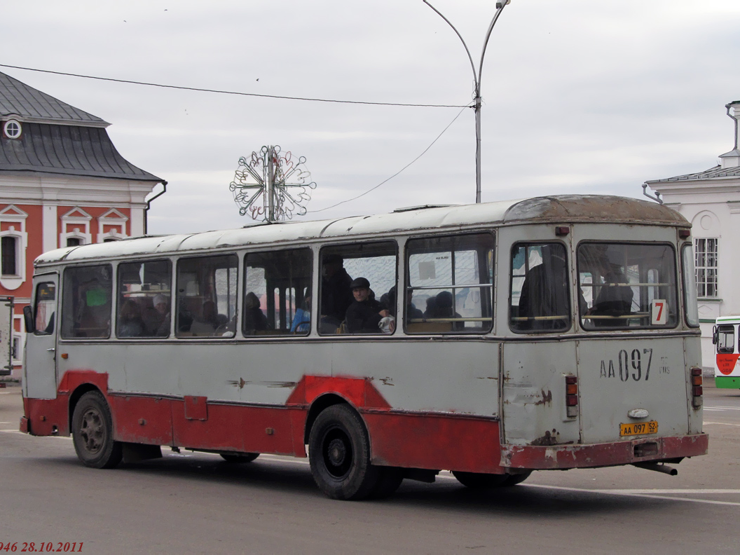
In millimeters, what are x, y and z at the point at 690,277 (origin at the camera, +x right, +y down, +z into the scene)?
(3023, 3, 10416)

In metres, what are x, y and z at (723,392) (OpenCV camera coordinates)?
(12.19, 3.95, 38.10)

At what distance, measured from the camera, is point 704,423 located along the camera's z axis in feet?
68.6

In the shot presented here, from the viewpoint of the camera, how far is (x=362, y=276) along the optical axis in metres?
10.9

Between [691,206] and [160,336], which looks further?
[691,206]

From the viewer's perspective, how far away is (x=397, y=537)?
8.61 m

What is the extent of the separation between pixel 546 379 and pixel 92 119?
1783 inches

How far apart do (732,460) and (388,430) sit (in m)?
6.52

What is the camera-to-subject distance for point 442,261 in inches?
398

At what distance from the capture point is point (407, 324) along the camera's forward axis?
10.3 metres

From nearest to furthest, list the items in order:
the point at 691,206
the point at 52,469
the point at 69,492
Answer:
the point at 69,492
the point at 52,469
the point at 691,206

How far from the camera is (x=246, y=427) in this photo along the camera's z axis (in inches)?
472

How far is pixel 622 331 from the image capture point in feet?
31.9

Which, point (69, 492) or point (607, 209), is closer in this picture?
point (607, 209)

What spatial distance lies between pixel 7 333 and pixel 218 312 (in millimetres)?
18430

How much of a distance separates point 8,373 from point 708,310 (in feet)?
94.0

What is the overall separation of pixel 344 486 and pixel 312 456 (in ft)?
1.81

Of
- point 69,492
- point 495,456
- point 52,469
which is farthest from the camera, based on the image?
point 52,469

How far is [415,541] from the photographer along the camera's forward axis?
27.6ft

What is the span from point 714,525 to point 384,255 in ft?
12.6

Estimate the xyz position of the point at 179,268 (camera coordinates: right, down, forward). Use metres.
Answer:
(-2.27, -0.11, 13.14)

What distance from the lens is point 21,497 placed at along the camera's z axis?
11.1 meters

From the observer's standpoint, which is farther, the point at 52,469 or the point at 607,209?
the point at 52,469
